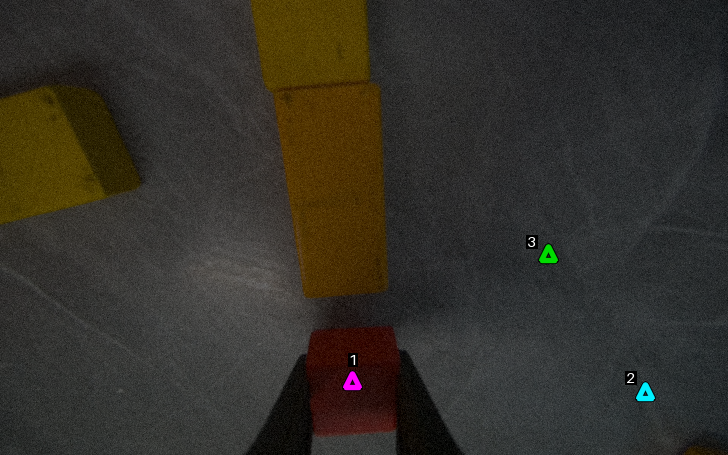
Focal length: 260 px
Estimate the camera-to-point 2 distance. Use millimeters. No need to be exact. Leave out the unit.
123

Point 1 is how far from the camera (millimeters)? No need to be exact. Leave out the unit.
83

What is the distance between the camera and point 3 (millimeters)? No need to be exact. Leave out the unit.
100

